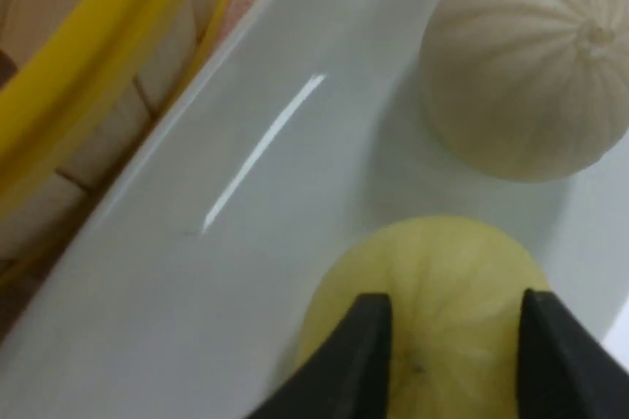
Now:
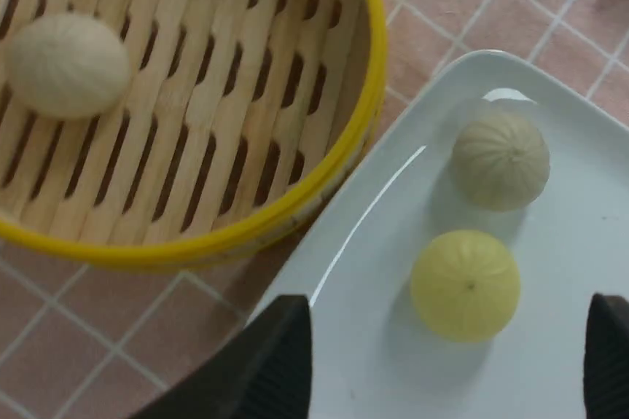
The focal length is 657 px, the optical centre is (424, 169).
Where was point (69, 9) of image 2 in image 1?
out of view
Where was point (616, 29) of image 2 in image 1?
out of view
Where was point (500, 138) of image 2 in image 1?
[552, 3]
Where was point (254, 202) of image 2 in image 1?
out of view
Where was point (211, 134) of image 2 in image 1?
out of view
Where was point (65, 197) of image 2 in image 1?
out of view
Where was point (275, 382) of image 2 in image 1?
on the gripper
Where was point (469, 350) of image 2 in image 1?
out of view
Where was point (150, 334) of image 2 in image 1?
out of view
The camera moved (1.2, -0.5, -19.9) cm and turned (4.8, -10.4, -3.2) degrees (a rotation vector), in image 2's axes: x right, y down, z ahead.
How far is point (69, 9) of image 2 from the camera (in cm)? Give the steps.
Same point in image 1: out of view, so can't triangulate
Depth ≈ 33.2 cm
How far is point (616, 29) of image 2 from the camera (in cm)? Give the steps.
Same point in image 1: out of view, so can't triangulate
Depth ≈ 39.4 cm
